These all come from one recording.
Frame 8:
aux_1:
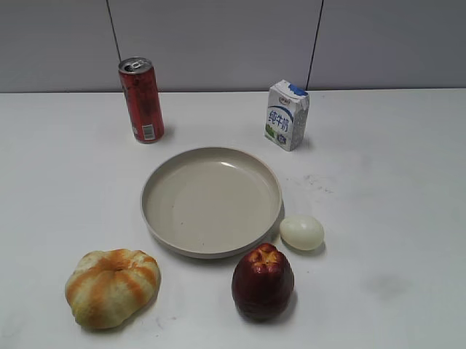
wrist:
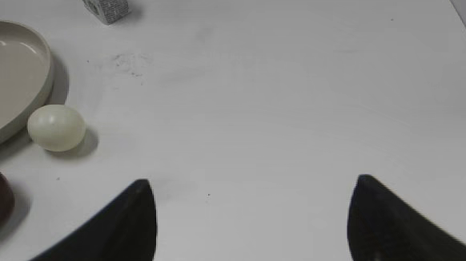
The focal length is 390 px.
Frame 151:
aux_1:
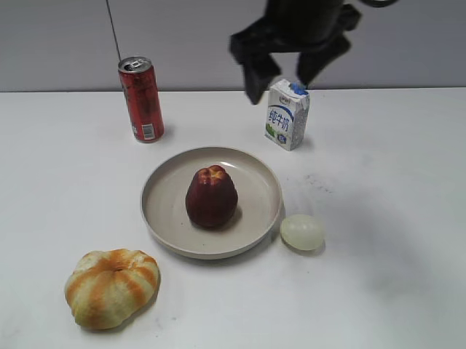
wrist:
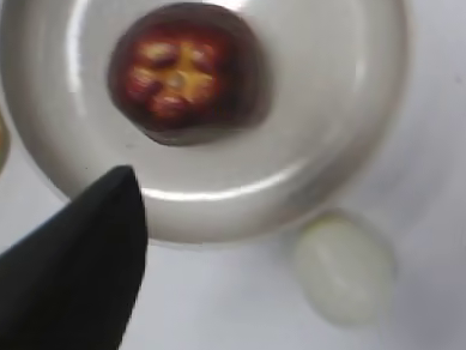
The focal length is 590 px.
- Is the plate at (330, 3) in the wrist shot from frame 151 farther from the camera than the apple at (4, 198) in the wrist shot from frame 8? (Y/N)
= N.
